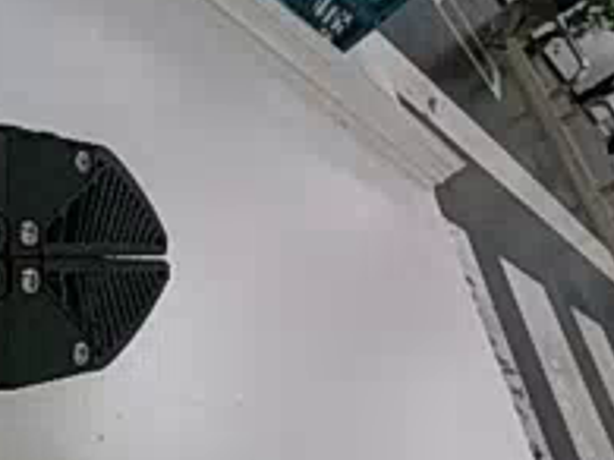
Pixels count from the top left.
What's the distance from my viewpoint to the spot at column 357, row 401 (centimetres)?
It's 38.3 centimeters away.
Is the spot at column 530, row 319 nearer the camera than the spot at column 159, row 329 is?
no
Say which is more distant from the camera: the spot at column 149, row 401 or the spot at column 420, row 281.
The spot at column 420, row 281 sits farther back.
Is the spot at column 549, row 247 more in the foreground than the spot at column 549, row 433?
no
